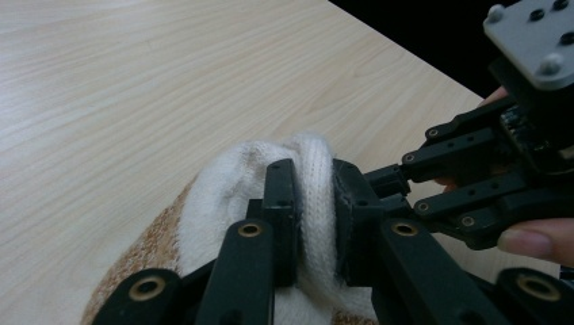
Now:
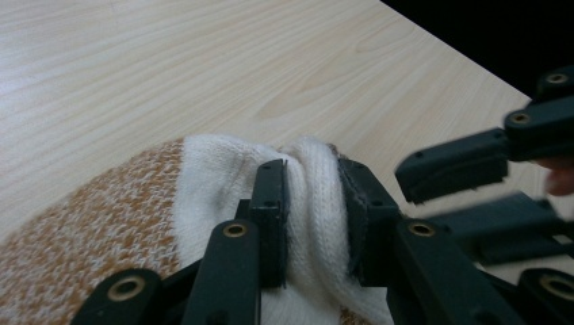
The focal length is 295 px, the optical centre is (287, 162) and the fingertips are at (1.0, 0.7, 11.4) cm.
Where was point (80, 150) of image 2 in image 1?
[136, 165]
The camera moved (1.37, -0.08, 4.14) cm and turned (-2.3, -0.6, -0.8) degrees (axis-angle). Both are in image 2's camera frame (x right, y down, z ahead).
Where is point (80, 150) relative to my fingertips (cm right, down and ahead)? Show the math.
In image 1: (136, 165)
Lens distortion: small
Corrected for the turn = (136, 165) rotated by (2.3, 0.6, 0.8) degrees = (140, 151)
Disparity in x = 140 - 80 = 60 px
Pixels from centre = 140 - 287 = -147 px
Depth = (focal length · move right - pixels from centre · move ahead) / disparity = (295 · 1.37 - (-147) · 4.14) / 60 = (404.15 - (-608.58)) / 60 = 1012.73 / 60 = 16.9 cm
Right of the camera = (x - centre x) · depth / focal length = (80 - 287) · 16.9 / 295 = -11.9 cm
Down from the camera = (y - centre y) · depth / focal length = (150 - 162) · 16.9 / 295 = -0.7 cm
From the fingertips = (right, down, depth) - fingertips = (-11.9, -0.7, 16.9) - (1.0, 0.7, 11.4) = (-12.9, -1.4, 5.5) cm
Would closing now pinch that exact spot? no
